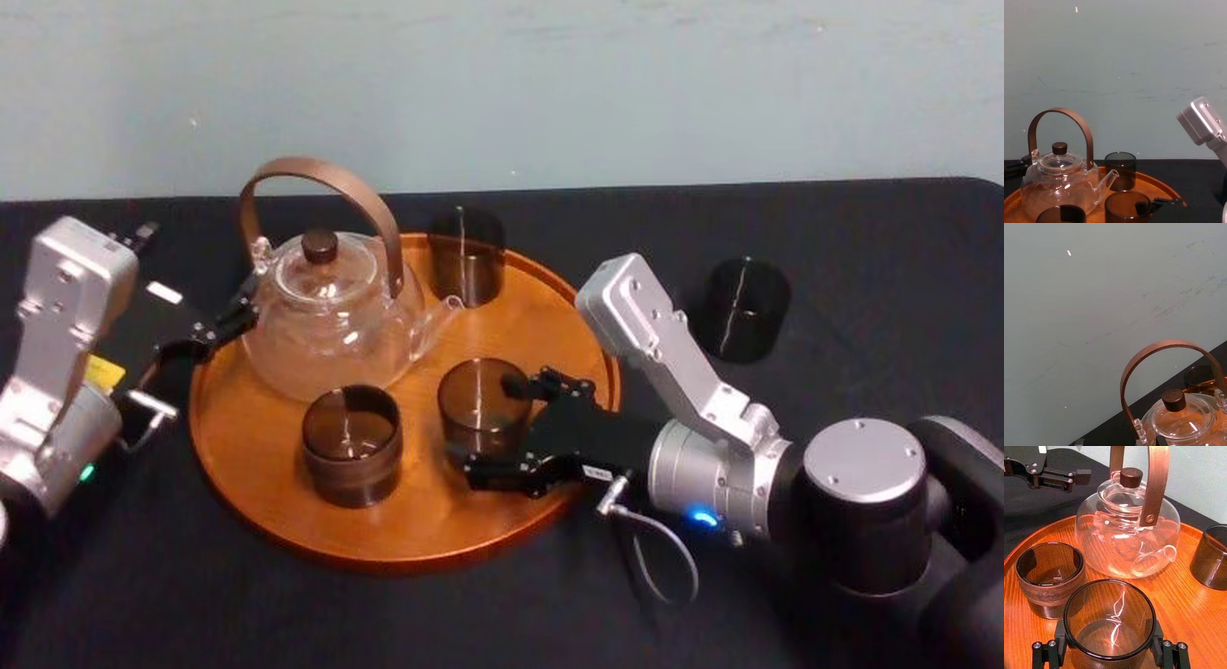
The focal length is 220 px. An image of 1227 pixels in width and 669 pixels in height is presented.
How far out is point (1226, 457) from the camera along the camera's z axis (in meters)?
0.378

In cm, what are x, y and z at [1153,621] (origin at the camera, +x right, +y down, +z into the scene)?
(2.9, 5.0, 16.7)

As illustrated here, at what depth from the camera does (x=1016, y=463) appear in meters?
0.249

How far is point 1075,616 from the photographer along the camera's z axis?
0.589ft

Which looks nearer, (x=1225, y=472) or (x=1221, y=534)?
(x=1221, y=534)

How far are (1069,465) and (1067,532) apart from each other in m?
0.351

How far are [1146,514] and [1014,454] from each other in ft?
0.572

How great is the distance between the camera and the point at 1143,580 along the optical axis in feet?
0.950

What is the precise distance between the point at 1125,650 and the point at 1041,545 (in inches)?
5.67

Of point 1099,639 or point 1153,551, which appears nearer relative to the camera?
point 1099,639

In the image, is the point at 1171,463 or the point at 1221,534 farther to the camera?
the point at 1171,463

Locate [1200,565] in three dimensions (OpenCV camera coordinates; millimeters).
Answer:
(109, 10, 282)

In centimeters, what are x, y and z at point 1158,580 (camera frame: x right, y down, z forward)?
(5.7, 3.1, 29.0)

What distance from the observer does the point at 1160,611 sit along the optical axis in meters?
0.253

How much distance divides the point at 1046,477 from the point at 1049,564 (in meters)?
0.103

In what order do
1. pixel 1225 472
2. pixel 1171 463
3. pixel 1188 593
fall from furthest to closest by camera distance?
1. pixel 1171 463
2. pixel 1225 472
3. pixel 1188 593

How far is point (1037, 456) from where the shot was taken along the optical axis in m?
0.256

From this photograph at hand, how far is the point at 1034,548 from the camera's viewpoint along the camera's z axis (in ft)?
0.773

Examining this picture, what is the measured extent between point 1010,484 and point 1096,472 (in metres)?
0.223

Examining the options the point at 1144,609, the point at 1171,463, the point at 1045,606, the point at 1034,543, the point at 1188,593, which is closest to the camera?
the point at 1144,609

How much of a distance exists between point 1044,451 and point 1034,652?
233 millimetres

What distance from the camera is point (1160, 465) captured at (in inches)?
7.64

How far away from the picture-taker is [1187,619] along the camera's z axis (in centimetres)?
24.6
